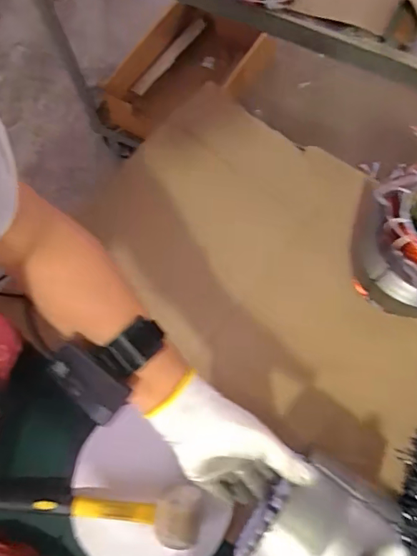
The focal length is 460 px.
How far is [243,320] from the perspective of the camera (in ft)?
2.044

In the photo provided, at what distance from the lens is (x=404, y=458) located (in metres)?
0.557

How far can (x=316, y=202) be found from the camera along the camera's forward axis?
2.234 feet

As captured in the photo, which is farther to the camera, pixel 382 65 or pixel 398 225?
pixel 382 65

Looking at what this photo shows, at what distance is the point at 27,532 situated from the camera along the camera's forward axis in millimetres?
571

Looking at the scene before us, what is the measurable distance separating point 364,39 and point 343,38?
3.5cm

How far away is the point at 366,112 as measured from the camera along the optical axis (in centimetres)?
148.1

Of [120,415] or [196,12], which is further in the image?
[196,12]

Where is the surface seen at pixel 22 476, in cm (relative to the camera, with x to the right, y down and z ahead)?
(-23.1, 24.7, 59.0)

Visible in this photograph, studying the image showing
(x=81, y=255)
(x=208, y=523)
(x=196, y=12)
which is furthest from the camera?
(x=196, y=12)

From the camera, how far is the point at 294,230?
0.678 m

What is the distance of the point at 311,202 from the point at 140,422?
0.392 m

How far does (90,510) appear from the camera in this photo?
54.5 cm

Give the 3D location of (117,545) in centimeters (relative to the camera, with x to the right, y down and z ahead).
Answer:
(-10.4, 30.8, 54.3)

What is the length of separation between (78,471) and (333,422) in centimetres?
32.2

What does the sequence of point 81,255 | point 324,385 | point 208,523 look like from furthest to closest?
point 324,385 > point 208,523 > point 81,255

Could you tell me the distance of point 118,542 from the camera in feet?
1.782

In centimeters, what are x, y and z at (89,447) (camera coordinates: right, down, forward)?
(-14.7, 21.0, 58.3)

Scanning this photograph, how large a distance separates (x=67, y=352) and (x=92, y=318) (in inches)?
1.77

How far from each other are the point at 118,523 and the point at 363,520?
0.278 meters

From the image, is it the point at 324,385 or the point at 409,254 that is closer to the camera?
the point at 409,254

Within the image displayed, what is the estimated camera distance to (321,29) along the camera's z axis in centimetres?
74.6

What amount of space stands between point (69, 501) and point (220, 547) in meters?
0.186
